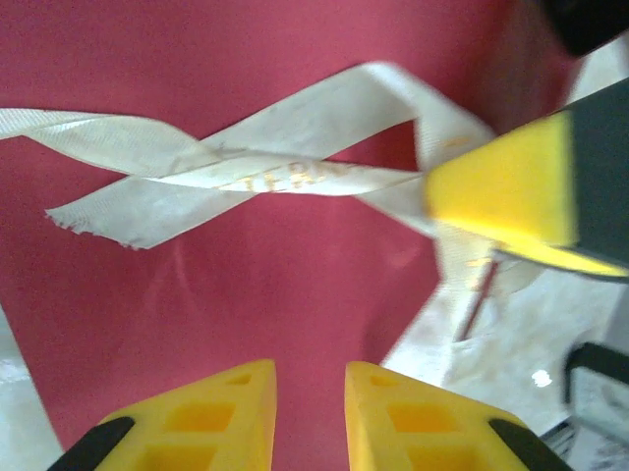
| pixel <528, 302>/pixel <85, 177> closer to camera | Pixel <85, 177>. |
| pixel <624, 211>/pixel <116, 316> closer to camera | Pixel <624, 211>. |
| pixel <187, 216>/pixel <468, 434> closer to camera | Pixel <468, 434>. |
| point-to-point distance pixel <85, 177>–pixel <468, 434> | 122 mm. |
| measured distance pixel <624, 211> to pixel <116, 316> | 156 mm. |
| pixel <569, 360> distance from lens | 508 mm. |
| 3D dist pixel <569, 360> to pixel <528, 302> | 202 mm. |
